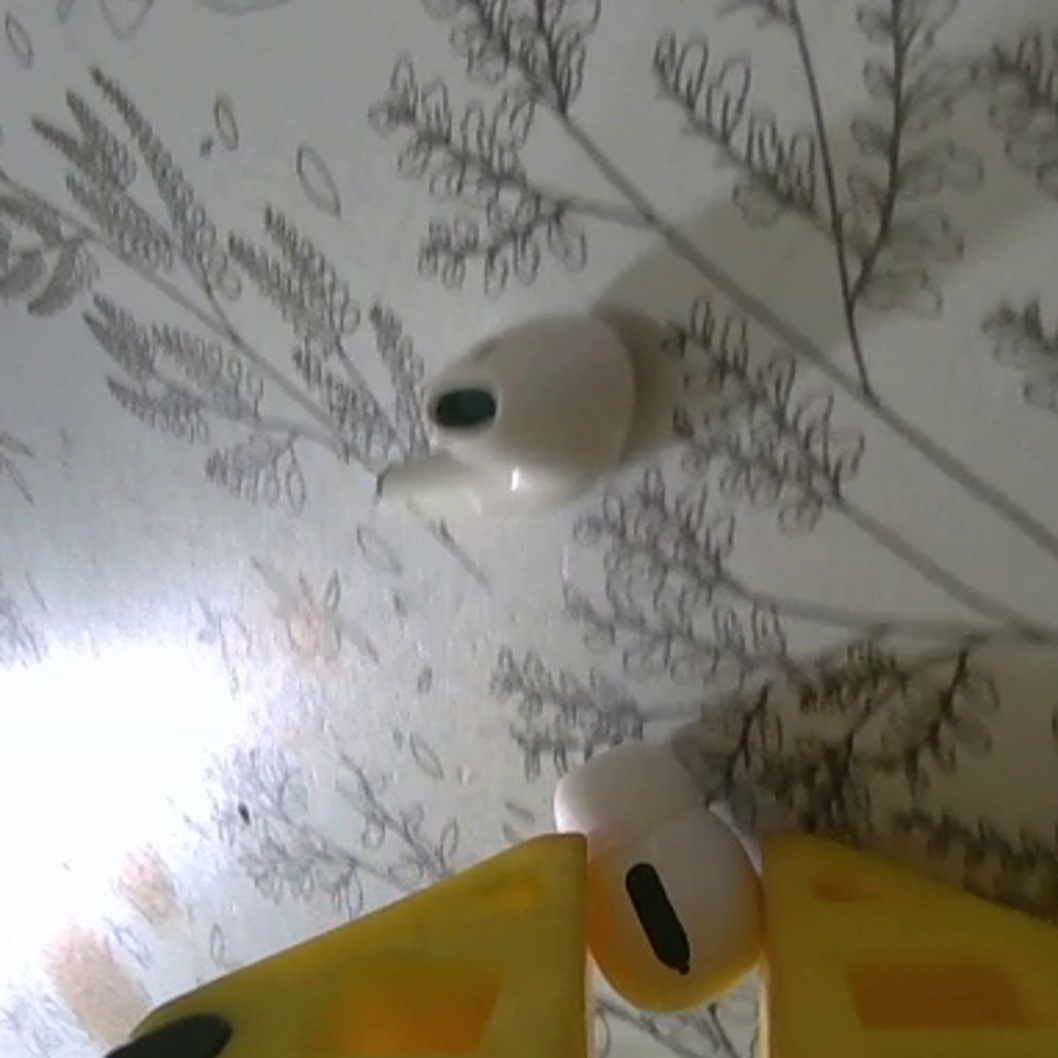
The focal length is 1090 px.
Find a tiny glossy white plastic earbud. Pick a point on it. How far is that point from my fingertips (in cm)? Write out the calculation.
Where the fingertips would meet: at (675, 890), depth ≈ 9.3 cm
Tiny glossy white plastic earbud: at (674, 901), depth ≈ 8.7 cm
Forward = object depth − fingertip depth = 8.7 − 9.3 = -0.6 cm
Right of the fingertips ≈ 0.0 cm
Down from the fingertips ≈ -0.2 cm
Distance = √(forward² + right² + down²) = √((-0.6)² + 0.0² + (-0.2)²) = 0.6 cm
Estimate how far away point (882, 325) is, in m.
0.08
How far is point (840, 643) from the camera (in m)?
0.09
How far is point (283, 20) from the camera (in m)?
0.10
